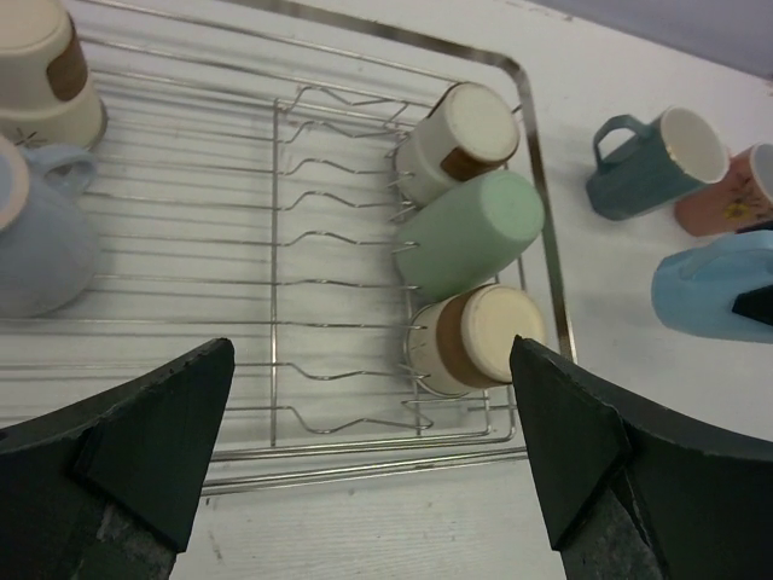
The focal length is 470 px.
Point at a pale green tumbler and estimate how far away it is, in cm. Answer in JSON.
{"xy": [476, 228], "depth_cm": 30.6}
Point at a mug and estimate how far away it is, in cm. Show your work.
Position in the image: (674, 156)
Edges: (632, 117), (669, 201)
Span in pixels = √((669 - 632)² + (201 - 117)²) = 92 px
Physical span ≈ 9.0 cm
Depth = focal length × physical span / span in pixels = 470 × 9.0 / 92 = 46.0 cm
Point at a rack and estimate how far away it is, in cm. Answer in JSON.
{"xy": [245, 206], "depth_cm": 38.1}
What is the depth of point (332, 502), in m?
0.342
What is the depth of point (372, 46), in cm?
47.6
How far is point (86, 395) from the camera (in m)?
0.306
